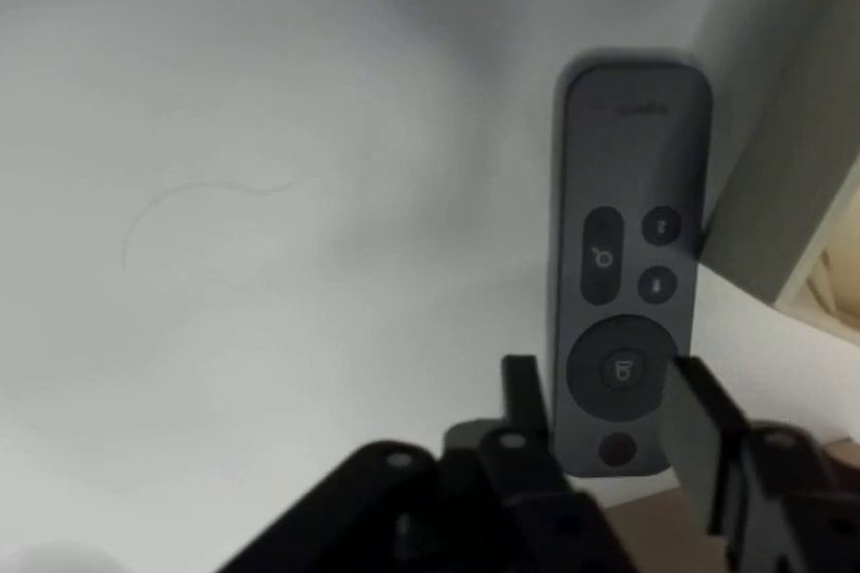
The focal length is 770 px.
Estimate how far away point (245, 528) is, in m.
0.275
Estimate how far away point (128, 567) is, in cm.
27.6
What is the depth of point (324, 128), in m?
0.235
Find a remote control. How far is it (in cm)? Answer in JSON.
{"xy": [629, 167], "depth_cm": 24.0}
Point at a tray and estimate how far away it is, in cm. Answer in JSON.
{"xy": [831, 204], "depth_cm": 19.2}
